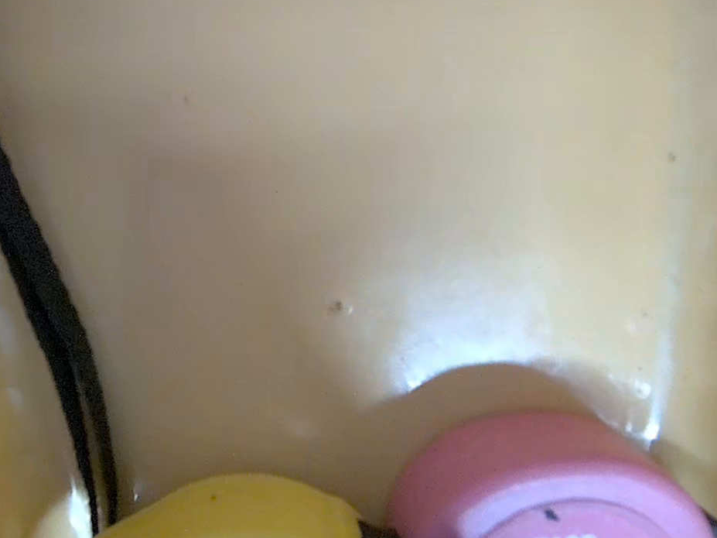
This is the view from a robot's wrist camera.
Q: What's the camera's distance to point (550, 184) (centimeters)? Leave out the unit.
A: 10.5
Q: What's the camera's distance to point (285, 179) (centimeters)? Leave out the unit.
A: 9.6
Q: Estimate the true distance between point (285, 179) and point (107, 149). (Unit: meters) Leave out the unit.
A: 0.033
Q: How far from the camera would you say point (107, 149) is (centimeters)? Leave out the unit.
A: 8.9
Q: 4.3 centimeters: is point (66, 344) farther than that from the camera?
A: Yep
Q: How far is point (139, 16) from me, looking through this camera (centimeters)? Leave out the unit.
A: 8.7
